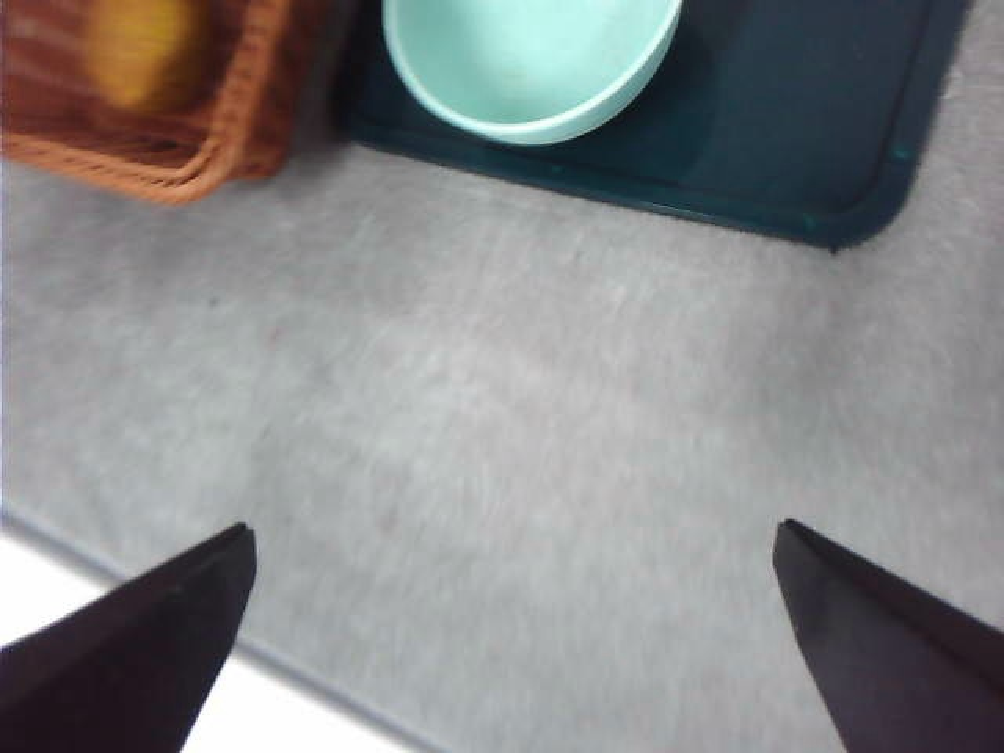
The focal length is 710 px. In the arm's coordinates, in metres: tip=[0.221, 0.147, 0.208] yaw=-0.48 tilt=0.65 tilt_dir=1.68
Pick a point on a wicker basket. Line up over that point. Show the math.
Wicker basket: at (168, 160)
Going straight down, the gripper lands at: (684, 514)
Error right in the picture: about -0.226 m
Error up in the picture: about 0.159 m
Picture right, in the arm's axes = (cos(yaw), sin(yaw)) = (cos(-0.48), sin(-0.48)) = (0.887, -0.462)
Picture up, in the arm's axes = (-sin(yaw), cos(yaw)) = (0.462, 0.887)
Move = error right * picture right + error up * picture up = -0.226 * (0.887, -0.462) + 0.159 * (0.462, 0.887) = (-0.127, 0.245) m
Target = tip + move = (0.221, 0.147) + (-0.127, 0.245) = (0.094, 0.392) m
Length of the move = sqrt((-0.127)^2 + 0.245^2) = 0.276 m
Lined up before moving (within 0.02 m)? 0.276 >= 0.02, so no
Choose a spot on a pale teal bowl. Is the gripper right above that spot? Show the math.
Pale teal bowl: at (518, 71)
Going straight down, the gripper lands at: (684, 514)
Error right in the picture: about -0.064 m
Error up in the picture: about 0.193 m
Picture right, in the arm's axes = (cos(yaw), sin(yaw)) = (cos(-0.48), sin(-0.48)) = (0.887, -0.462)
Picture up, in the arm's axes = (-sin(yaw), cos(yaw)) = (0.462, 0.887)
Move = error right * picture right + error up * picture up = -0.064 * (0.887, -0.462) + 0.193 * (0.462, 0.887) = (0.032, 0.201) m
Target = tip + move = (0.221, 0.147) + (0.032, 0.201) = (0.253, 0.348) m
Length of the move = sqrt(0.032^2 + 0.201^2) = 0.204 m
Lined up (within 0.02 m)? 0.204 >= 0.02, so no
